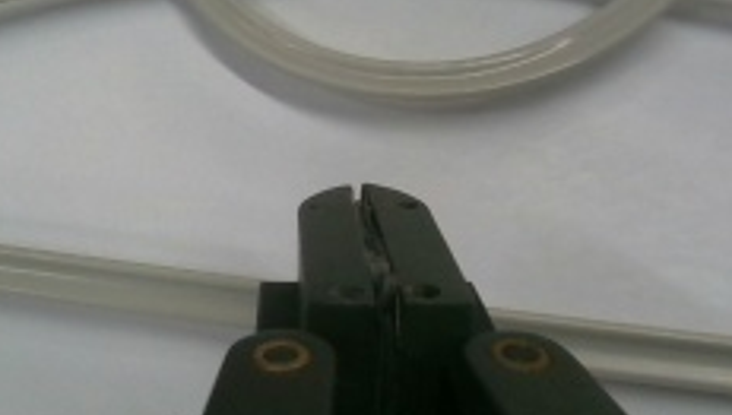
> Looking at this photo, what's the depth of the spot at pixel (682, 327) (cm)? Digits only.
14.5
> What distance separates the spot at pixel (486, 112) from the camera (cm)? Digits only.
16.3
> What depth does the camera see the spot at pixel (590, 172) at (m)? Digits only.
0.157
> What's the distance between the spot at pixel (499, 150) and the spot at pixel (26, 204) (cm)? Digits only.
11.4
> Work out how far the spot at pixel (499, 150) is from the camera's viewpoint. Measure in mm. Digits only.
160
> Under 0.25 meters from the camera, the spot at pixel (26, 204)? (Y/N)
Y
